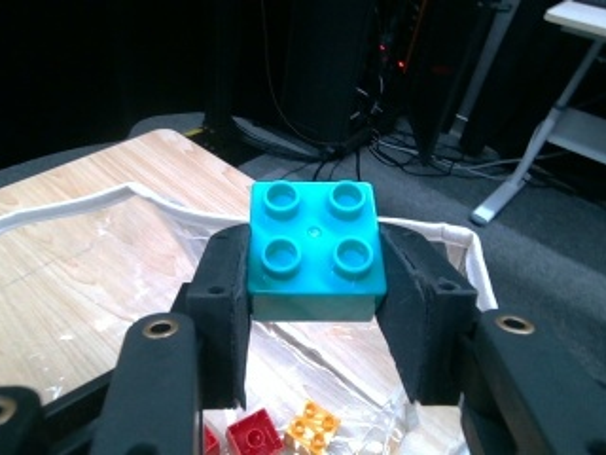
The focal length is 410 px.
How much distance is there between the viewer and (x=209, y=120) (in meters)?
1.64

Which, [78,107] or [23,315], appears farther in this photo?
[78,107]

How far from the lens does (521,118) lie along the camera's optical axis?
6.070 ft

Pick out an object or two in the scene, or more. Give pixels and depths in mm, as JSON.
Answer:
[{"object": "brick", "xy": [315, 249], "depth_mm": 97}]

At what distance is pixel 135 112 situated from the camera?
1501 mm

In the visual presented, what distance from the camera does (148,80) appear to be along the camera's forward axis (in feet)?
4.79

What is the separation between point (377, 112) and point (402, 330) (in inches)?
76.60

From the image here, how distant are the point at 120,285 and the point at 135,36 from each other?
1.23 metres

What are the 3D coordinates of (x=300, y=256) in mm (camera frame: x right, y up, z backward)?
(-1, -7, -92)

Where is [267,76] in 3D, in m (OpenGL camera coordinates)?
(-0.133, 0.567, -1.545)

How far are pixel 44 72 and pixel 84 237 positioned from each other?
107.8 centimetres

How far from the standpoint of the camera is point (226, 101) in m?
1.61

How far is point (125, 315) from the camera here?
373 mm

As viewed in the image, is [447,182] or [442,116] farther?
[447,182]

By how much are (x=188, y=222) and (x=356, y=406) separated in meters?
0.22

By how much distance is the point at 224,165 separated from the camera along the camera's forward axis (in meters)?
0.57

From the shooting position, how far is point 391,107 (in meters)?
1.99
